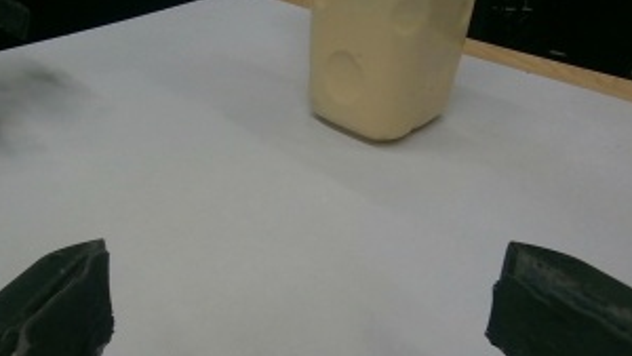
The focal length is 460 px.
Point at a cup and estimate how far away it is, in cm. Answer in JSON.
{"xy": [392, 57], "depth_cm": 26.7}
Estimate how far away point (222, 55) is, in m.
0.444
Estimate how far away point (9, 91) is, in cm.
40.4
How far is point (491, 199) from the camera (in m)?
0.263
